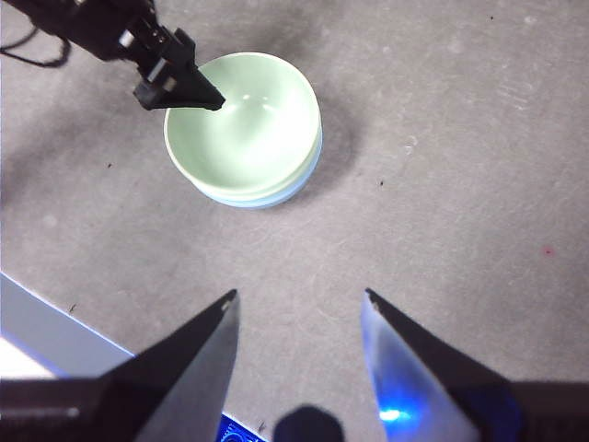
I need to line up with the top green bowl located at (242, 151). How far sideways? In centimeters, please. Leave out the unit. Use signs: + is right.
-6.1
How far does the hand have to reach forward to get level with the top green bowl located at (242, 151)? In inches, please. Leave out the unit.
12.3
